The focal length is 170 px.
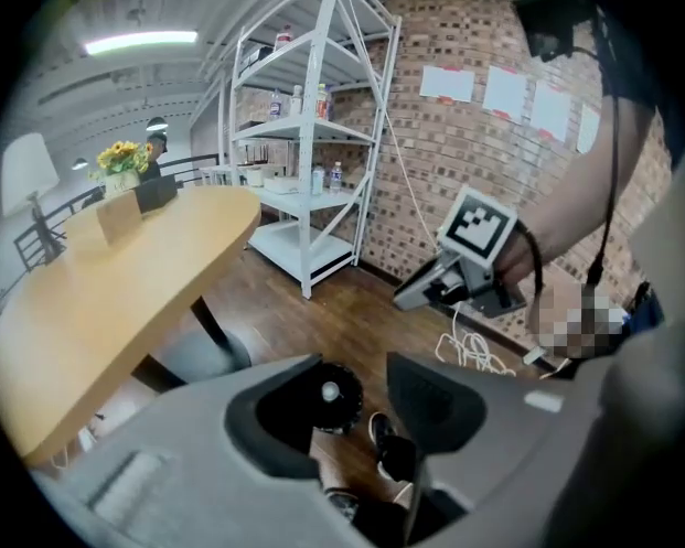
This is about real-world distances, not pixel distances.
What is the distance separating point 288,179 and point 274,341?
931 millimetres

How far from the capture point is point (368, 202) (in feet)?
3.666

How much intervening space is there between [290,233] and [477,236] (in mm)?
1491

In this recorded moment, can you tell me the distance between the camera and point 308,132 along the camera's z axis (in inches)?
20.74

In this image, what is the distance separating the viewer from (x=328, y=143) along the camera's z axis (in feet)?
3.607

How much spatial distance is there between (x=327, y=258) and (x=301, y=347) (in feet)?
2.043

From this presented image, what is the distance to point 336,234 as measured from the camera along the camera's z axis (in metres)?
1.445

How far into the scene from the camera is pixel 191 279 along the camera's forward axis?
14.1 centimetres

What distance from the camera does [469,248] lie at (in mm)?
147

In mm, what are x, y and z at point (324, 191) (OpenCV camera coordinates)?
(-124, -578, 1082)

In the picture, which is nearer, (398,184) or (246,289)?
(398,184)

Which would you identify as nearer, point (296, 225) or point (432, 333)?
point (432, 333)

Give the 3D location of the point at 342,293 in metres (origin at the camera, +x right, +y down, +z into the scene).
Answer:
(0.000, 0.139, 1.145)

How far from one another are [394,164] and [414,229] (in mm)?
432

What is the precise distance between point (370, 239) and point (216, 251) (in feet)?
3.792

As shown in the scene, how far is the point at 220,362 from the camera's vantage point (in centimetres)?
65.3

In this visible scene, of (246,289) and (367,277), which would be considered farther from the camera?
(367,277)

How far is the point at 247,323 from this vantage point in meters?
0.870

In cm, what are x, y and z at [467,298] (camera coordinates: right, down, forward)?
(15.6, 3.1, 17.8)

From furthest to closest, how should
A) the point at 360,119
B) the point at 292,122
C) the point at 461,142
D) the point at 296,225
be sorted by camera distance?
the point at 296,225
the point at 360,119
the point at 461,142
the point at 292,122

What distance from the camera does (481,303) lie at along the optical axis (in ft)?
0.554

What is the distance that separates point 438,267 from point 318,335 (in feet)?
2.630

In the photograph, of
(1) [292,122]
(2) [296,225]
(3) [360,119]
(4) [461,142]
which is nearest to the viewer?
(1) [292,122]
